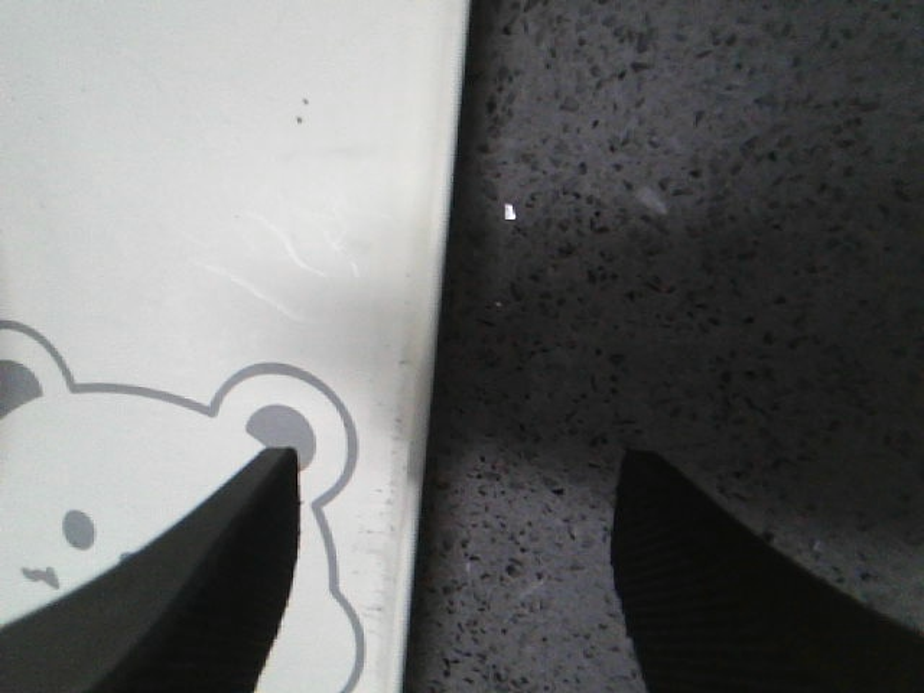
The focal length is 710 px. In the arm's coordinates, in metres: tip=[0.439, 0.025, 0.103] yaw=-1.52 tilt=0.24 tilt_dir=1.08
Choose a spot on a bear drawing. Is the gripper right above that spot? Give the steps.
Bear drawing: at (173, 475)
Spot straight below the gripper: (493, 425)
Offset right in the image ~ -0.079 m
Offset up in the image ~ -0.021 m
Image right, in the arm's axes = (cos(yaw), sin(yaw)) = (cos(-1.52), sin(-1.52)) = (0.051, -0.999)
Image up, in the arm's axes = (-sin(yaw), cos(yaw)) = (0.999, 0.051)
Move = offset right * image right + offset up * image up = -0.079 * (0.051, -0.999) + (-0.021) * (0.999, 0.051) = (-0.025, 0.078) m
Goal = tip + move = (0.439, 0.025) + (-0.025, 0.078) = (0.414, 0.103) m
Length of the move = sqrt((-0.025)**2 + 0.078**2) = 0.082 m
Lined up (within 0.02 m)? 0.082 >= 0.02, so no
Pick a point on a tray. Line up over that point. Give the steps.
Tray: at (217, 173)
Spot straight below the gripper: (493, 425)
Offset right in the image ~ -0.064 m
Offset up in the image ~ 0.051 m
Image right, in the arm's axes = (cos(yaw), sin(yaw)) = (cos(-1.52), sin(-1.52)) = (0.051, -0.999)
Image up, in the arm's axes = (-sin(yaw), cos(yaw)) = (0.999, 0.051)
Move = offset right * image right + offset up * image up = -0.064 * (0.051, -0.999) + 0.051 * (0.999, 0.051) = (0.048, 0.067) m
Goal = tip + move = (0.439, 0.025) + (0.048, 0.067) = (0.487, 0.092) m
Length of the move = sqrt(0.048**2 + 0.067**2) = 0.082 m
Lined up already (within 0.02 m)? 0.082 >= 0.02, so no
